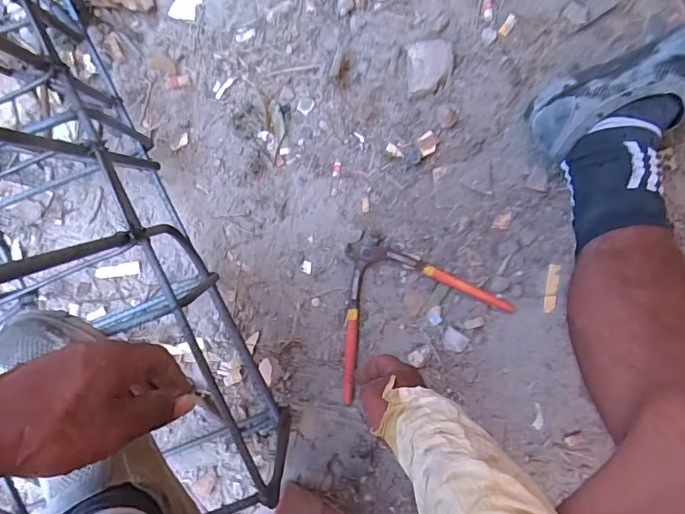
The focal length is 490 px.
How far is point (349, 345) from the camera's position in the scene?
0.61 m

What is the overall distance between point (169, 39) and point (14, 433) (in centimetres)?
52.5

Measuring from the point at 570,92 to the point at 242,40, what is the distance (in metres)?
0.39

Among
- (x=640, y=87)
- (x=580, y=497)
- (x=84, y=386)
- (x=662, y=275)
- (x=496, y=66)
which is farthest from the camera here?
(x=496, y=66)

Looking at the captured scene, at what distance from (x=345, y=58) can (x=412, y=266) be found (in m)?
0.27

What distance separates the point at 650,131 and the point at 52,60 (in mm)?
564

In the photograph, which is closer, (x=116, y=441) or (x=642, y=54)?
(x=116, y=441)

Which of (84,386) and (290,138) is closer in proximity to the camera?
(84,386)

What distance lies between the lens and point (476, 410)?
0.62 metres

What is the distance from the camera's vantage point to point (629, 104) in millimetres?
505

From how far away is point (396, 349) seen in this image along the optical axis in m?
0.62

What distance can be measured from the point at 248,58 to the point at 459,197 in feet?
1.04

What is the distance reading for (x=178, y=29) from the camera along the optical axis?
2.014ft

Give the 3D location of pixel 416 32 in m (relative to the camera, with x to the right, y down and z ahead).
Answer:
(0.091, -0.275, 0.595)

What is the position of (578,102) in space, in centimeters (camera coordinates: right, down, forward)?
(25.5, -16.7, 52.5)

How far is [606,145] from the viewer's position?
504 millimetres

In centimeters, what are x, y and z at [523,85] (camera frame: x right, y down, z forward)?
(22.2, -21.1, 59.7)

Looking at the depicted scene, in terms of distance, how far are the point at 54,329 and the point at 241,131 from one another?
32.7 cm

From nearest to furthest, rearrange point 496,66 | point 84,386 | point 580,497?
1. point 84,386
2. point 580,497
3. point 496,66

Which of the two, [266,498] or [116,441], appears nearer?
[116,441]

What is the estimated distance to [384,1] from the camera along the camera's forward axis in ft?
1.94

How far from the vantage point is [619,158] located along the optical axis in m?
0.49

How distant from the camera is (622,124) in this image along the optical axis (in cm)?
50.4
